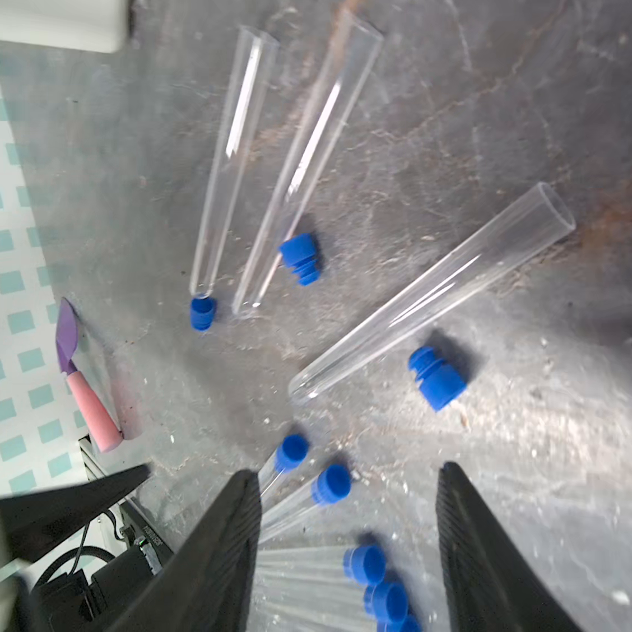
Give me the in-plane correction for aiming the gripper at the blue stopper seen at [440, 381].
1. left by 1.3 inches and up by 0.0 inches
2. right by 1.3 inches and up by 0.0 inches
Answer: 2.
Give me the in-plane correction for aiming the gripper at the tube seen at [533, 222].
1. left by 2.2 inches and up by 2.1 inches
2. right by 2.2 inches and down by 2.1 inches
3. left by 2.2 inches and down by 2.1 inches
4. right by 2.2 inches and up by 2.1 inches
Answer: 4.
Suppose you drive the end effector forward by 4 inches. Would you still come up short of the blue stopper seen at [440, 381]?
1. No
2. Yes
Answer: 1.
